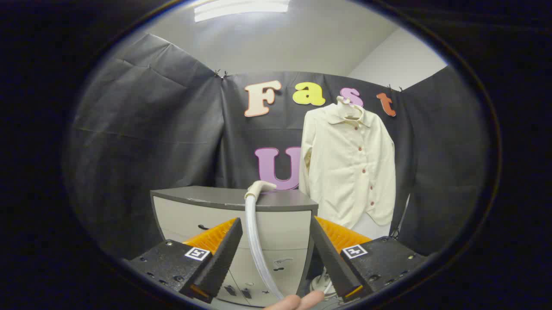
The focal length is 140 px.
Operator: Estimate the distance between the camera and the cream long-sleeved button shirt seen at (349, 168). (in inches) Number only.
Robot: 19.0
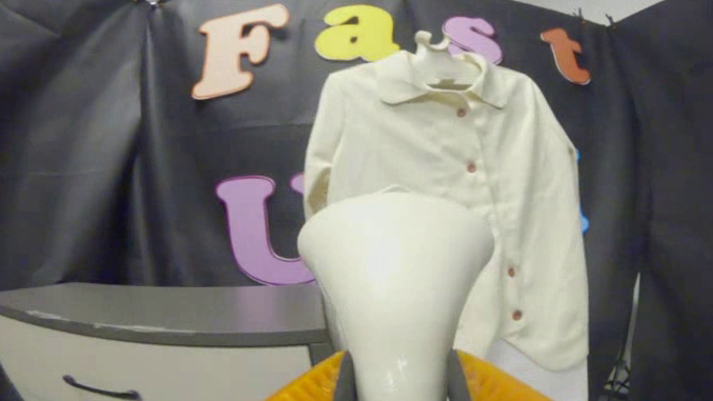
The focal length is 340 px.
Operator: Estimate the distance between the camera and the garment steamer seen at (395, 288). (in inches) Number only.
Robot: 5.4
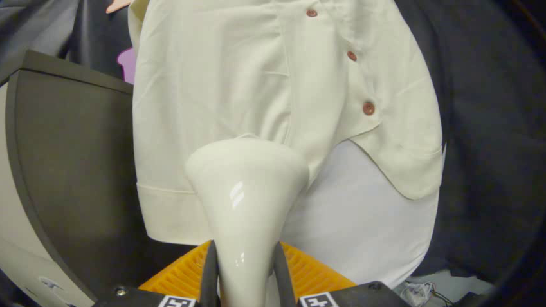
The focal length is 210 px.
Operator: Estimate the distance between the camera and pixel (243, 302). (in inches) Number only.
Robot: 3.9
